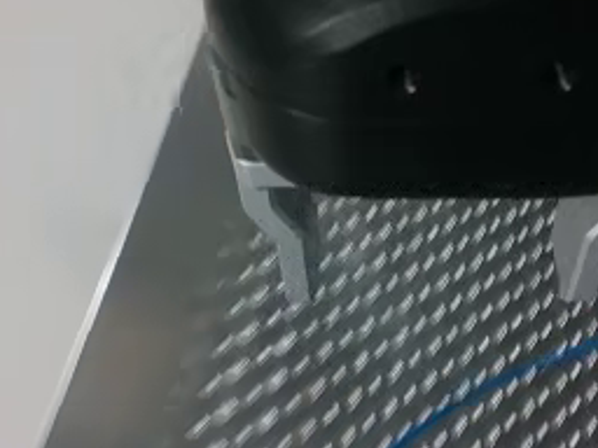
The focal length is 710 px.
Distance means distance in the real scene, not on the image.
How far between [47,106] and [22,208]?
0.06 meters

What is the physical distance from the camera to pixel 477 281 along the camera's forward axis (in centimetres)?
41.2

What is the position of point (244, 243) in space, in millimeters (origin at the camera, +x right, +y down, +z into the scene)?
(-29, 11, 389)

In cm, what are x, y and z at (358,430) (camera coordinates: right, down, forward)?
(3.0, 10.5, 35.3)

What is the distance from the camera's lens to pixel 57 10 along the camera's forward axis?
43.1cm

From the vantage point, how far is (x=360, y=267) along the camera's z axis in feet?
1.31

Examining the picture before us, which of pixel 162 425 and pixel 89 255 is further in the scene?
pixel 89 255

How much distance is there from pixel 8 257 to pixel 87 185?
0.05 meters

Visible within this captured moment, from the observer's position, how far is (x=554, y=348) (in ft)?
1.32

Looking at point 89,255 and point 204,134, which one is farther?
point 204,134

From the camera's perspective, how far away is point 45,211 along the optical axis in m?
0.37

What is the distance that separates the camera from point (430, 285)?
403 millimetres

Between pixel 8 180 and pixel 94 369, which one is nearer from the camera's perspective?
pixel 94 369

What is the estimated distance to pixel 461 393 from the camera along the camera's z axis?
14.77 inches

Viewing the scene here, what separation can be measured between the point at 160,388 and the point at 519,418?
0.19 meters

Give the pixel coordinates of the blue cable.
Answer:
[582,348]

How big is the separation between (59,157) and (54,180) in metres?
0.01

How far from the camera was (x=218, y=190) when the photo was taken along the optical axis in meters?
0.40
